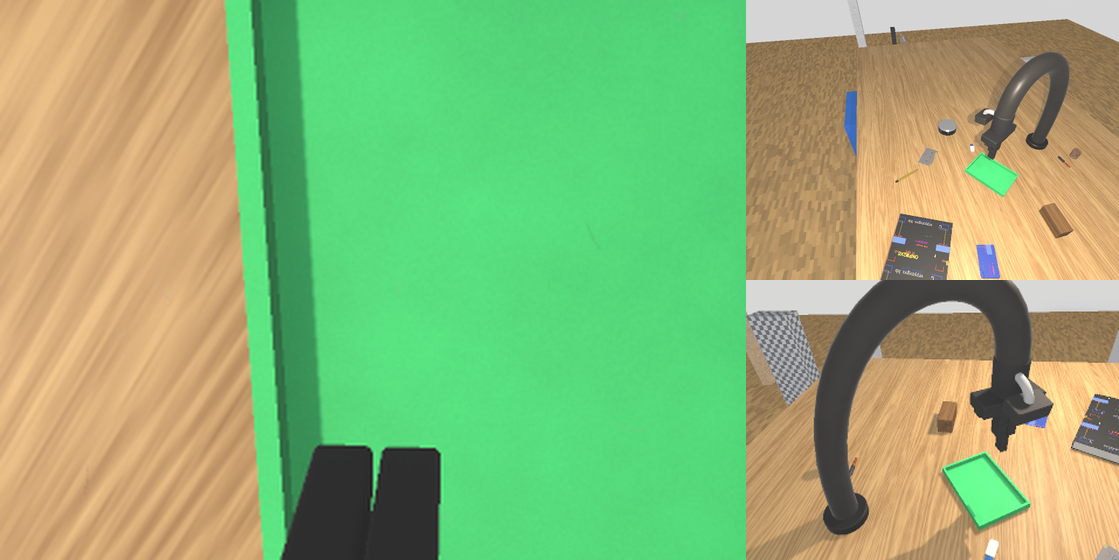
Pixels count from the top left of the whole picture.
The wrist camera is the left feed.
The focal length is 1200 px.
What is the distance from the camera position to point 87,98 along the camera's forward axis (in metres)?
0.25

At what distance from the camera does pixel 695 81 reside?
0.775 ft

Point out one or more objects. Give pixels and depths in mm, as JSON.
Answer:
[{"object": "tray", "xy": [569, 273], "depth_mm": 248}]

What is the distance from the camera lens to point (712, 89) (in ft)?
0.78

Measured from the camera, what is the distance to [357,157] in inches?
9.62

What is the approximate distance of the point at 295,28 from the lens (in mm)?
239

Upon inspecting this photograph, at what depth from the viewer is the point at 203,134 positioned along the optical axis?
0.25 m

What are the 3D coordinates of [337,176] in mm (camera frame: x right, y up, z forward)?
(-7, 21, 246)

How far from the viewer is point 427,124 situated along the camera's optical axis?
24.2 cm

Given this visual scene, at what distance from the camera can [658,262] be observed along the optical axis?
0.25 meters
